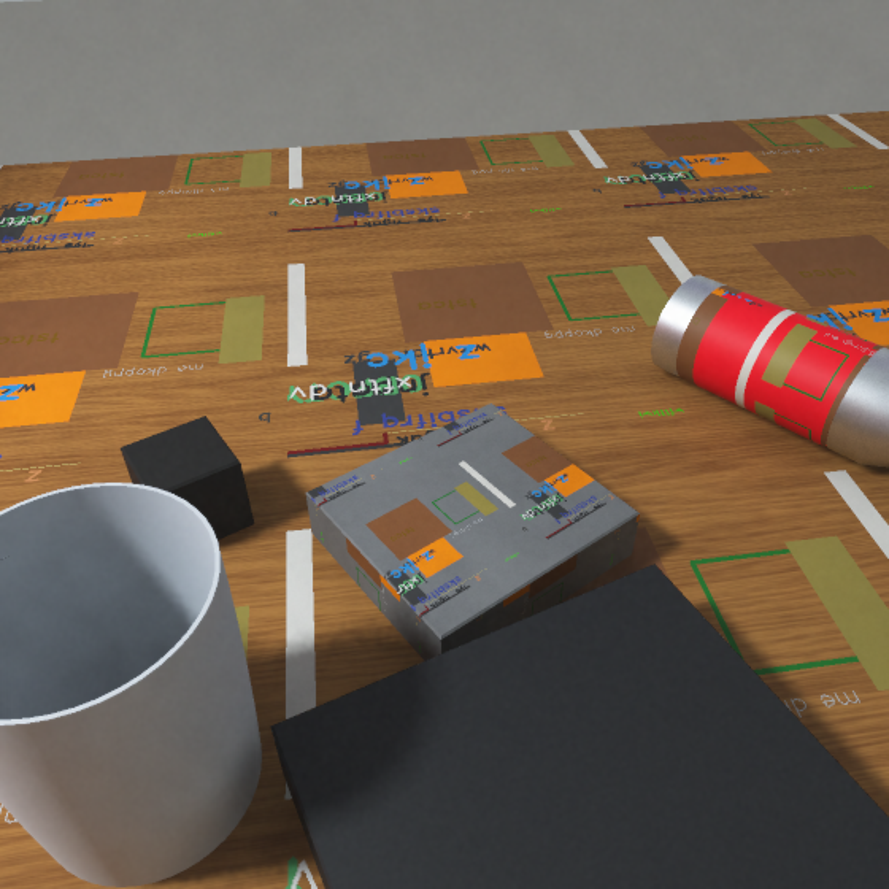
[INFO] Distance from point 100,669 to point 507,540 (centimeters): 14.8 cm
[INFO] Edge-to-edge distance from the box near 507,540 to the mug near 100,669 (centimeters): 5.8 cm
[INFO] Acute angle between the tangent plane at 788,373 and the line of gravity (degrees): 29 degrees
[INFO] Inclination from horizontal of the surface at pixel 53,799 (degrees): 88 degrees
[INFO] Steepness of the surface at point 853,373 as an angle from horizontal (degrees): 35 degrees
